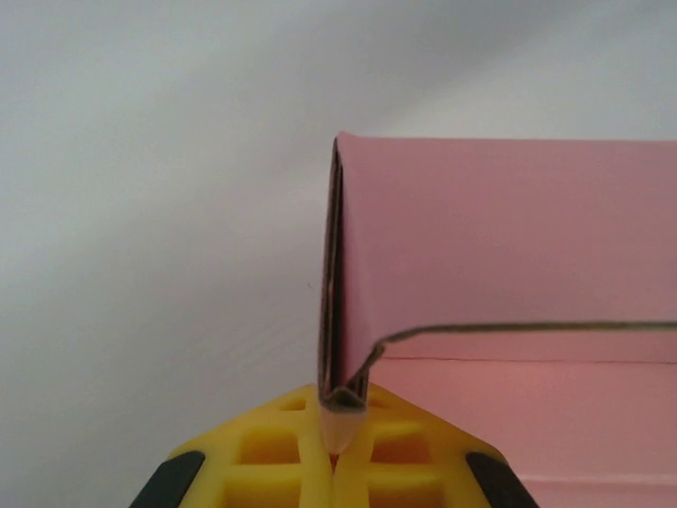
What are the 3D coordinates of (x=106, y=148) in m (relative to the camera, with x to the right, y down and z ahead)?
(-0.116, -0.053, 0.208)

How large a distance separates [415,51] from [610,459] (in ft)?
0.72

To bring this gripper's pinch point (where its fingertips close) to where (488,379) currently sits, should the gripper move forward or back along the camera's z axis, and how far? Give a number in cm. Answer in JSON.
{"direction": "forward", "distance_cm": 5.0}

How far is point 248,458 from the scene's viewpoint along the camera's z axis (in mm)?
69

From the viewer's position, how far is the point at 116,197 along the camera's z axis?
0.632 ft

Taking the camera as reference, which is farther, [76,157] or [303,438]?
[76,157]

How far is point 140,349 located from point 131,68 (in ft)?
0.56

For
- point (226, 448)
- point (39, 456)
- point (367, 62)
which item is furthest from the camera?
point (367, 62)

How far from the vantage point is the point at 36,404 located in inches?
5.78

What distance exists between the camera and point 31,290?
6.68 inches

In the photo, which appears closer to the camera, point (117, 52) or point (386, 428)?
point (386, 428)

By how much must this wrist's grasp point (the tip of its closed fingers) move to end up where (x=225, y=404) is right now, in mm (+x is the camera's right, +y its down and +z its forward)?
(-40, 18, 52)

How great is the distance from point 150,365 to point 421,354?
9.9 cm

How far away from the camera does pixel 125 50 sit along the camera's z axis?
248 millimetres

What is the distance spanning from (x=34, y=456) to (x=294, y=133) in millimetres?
168

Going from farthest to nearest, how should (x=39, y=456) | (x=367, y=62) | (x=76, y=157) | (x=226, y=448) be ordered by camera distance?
(x=367, y=62) → (x=76, y=157) → (x=39, y=456) → (x=226, y=448)

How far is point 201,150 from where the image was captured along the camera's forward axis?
206 mm

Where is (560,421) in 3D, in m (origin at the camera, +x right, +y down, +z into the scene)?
(0.075, 0.056, 0.137)

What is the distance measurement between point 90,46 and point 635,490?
1.111 feet

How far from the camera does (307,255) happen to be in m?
0.17

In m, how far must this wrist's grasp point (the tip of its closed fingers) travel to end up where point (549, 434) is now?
0.09

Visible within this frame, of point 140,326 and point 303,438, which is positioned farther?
point 140,326

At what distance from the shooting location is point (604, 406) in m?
0.14

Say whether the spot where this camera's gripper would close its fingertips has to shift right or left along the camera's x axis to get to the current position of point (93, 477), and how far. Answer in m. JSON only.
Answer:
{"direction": "left", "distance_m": 0.081}

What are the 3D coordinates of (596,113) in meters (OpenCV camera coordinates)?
(0.135, -0.072, 0.212)

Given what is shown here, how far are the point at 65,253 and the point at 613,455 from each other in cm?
22.2

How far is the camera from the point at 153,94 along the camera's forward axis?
227mm
